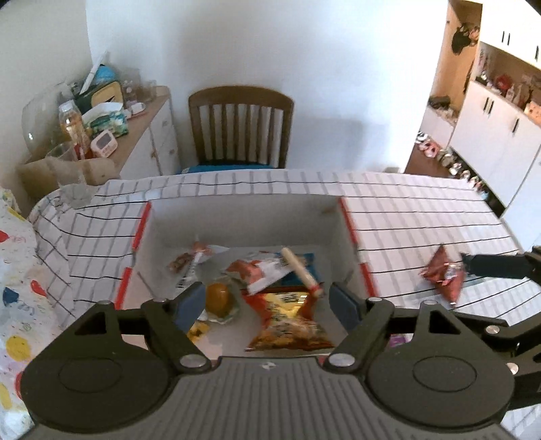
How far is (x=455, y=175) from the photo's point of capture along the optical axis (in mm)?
1967

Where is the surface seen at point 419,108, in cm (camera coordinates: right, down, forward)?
(79.0, -61.0, 104.7)

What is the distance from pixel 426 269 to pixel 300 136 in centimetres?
94.6

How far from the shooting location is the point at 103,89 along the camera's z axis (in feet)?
2.016

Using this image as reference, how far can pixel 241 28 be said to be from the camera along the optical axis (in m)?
0.757

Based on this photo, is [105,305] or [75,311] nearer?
[105,305]

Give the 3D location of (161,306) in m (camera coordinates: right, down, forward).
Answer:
(-0.041, 0.031, 0.089)

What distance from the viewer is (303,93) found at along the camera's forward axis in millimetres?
992

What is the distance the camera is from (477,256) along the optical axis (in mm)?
349

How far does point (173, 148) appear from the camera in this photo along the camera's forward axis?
3.319 feet

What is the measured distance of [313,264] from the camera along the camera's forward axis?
0.381m

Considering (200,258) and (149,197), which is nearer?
(200,258)

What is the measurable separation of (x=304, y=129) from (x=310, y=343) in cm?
104.3

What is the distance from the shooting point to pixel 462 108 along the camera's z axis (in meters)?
1.729

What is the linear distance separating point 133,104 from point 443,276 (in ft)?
3.323

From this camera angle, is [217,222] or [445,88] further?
[445,88]

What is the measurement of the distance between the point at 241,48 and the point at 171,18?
32.0 cm
